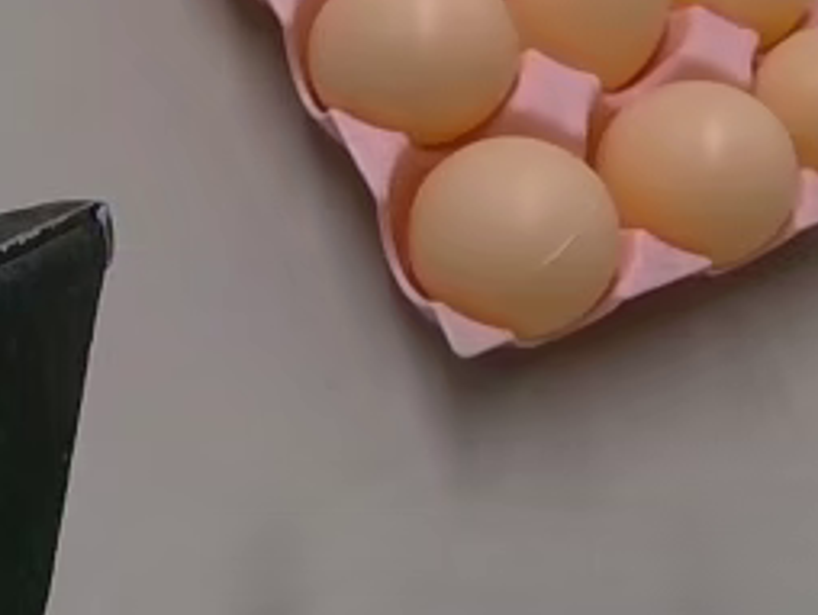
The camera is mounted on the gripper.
width of the egg at [510, 223]:
3.8 cm.
camera range to the egg at [510, 223]:
22.8 cm.
